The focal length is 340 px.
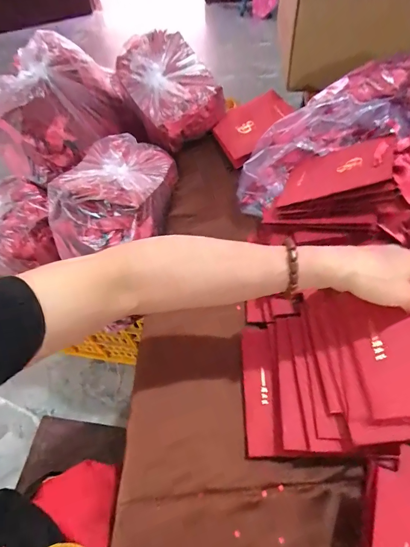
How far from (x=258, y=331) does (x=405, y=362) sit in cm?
15.9

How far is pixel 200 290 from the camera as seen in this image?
11.89 inches

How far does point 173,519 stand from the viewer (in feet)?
1.116

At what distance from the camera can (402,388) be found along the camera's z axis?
312mm

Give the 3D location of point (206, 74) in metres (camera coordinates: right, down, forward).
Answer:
(0.002, -0.362, 0.620)

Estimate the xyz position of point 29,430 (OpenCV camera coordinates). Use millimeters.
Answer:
(-456, 409, 887)

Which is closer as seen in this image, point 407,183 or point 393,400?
point 393,400

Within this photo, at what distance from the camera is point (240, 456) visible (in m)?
0.364

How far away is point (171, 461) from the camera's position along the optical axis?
0.368m

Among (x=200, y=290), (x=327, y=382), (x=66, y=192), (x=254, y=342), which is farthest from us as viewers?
(x=66, y=192)

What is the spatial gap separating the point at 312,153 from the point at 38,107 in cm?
43.3

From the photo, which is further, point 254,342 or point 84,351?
point 84,351

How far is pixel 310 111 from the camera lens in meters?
0.534

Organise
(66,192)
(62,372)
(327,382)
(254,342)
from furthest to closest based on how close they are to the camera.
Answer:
(62,372) > (66,192) > (254,342) > (327,382)

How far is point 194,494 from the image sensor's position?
35.1 cm

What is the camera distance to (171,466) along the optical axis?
14.40 inches

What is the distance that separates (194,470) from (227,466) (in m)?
0.036

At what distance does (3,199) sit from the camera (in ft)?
1.972

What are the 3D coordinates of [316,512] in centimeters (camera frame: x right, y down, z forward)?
(10.9, 23.3, 33.3)

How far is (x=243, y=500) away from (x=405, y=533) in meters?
0.146

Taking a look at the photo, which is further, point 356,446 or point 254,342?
point 254,342

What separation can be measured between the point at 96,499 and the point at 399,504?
0.316 meters

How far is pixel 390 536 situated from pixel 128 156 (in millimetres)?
537
